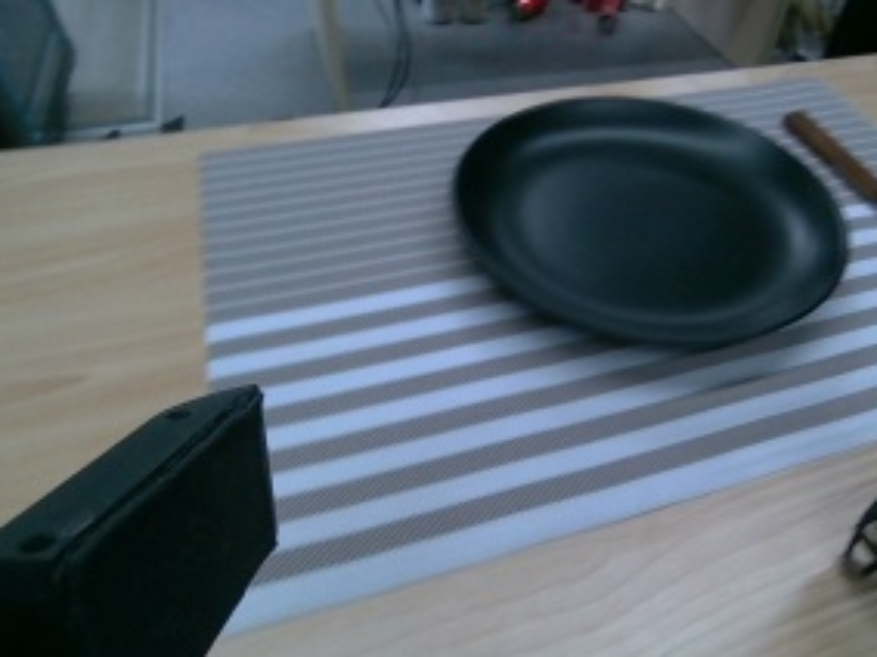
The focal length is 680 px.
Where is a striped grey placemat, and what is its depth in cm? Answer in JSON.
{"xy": [481, 432], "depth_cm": 29.0}
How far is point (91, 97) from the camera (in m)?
1.72
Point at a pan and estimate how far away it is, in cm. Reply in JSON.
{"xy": [646, 221], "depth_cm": 38.1}
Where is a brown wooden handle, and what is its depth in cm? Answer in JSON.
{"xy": [807, 131], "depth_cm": 45.5}
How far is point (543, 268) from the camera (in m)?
0.35
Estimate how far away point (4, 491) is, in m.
0.26
